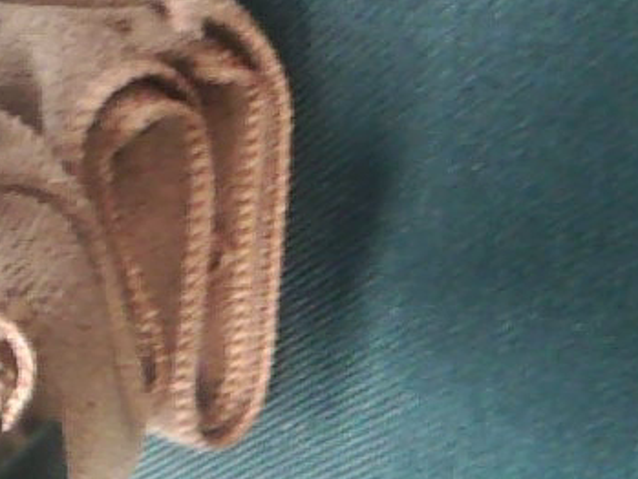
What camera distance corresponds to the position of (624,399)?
156 millimetres

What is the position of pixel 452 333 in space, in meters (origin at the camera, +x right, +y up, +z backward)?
(0.025, -0.018, -0.169)

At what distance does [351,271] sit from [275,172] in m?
0.025

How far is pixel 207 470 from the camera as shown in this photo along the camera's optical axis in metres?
0.207

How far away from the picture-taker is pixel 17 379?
0.392 feet

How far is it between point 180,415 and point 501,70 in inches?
3.21

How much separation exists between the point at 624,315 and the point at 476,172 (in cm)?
3.5

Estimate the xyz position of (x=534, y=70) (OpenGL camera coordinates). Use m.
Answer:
(0.036, 0.028, -0.151)

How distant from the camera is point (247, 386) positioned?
17.2 cm

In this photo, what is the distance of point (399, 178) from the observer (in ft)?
0.551

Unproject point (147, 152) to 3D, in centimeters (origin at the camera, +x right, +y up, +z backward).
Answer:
(-2.9, 1.5, -15.5)

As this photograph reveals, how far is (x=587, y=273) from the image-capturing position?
0.506 ft

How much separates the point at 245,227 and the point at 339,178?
21 mm

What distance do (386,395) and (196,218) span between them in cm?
5.2

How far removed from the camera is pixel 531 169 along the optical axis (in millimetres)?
155

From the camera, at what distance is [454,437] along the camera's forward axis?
174 mm

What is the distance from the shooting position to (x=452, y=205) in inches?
6.45

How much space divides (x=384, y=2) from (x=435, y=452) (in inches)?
3.35
